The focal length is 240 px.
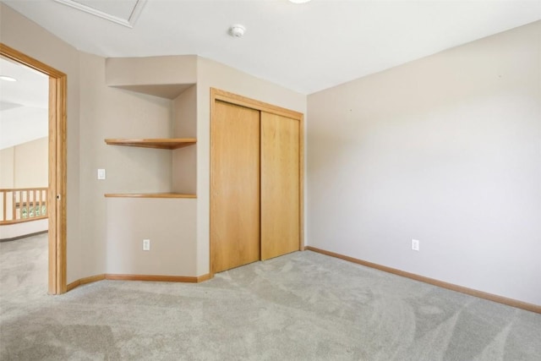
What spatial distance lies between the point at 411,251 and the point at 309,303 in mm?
1354

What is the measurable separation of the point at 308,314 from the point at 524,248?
188cm

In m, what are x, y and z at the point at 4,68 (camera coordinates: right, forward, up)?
(-3.03, 2.73, 1.27)

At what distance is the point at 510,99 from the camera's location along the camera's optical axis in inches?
80.5

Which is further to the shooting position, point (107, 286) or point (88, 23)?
point (107, 286)

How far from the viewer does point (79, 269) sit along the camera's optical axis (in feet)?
7.87

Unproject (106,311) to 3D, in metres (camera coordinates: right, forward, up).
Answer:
(-1.31, 1.92, -1.05)

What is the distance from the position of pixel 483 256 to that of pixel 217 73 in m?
3.18

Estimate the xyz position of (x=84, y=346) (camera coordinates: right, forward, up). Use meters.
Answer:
(-1.18, 1.53, -1.05)

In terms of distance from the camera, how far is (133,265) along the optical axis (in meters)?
2.54

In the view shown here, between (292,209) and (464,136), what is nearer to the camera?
(464,136)

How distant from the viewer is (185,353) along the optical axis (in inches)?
57.8

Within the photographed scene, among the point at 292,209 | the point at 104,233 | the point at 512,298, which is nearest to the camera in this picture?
the point at 512,298

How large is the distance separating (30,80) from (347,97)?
4151 millimetres

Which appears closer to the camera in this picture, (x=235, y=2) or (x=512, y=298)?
(x=235, y=2)

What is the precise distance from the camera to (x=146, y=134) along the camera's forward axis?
281 centimetres

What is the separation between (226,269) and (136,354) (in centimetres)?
140

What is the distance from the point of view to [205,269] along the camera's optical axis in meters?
2.58

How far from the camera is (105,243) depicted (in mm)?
2561

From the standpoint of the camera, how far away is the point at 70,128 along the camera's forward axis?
2.30 metres

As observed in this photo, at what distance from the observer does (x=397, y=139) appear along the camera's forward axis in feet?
8.93

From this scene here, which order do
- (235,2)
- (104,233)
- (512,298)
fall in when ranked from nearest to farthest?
(235,2) < (512,298) < (104,233)

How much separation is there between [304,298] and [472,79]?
8.35 ft
